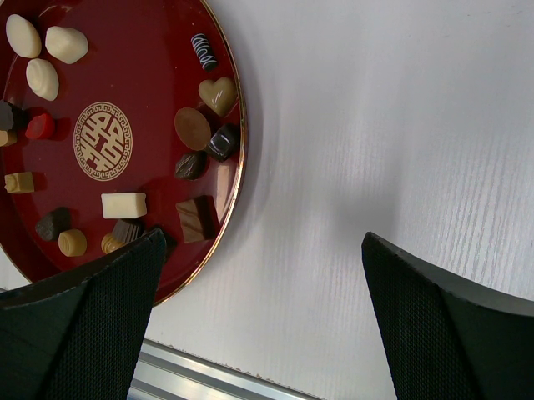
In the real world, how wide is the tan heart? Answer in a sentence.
The tan heart is approximately 0.026 meters in width.
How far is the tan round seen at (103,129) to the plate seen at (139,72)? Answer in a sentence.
The estimated distance from the plate seen at (139,72) to the tan round seen at (103,129) is 0.062 meters.
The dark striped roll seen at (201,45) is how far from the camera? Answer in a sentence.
From the lens, the dark striped roll seen at (201,45) is about 0.239 meters away.
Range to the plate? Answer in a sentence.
The plate lies at roughly 0.270 meters from the camera.
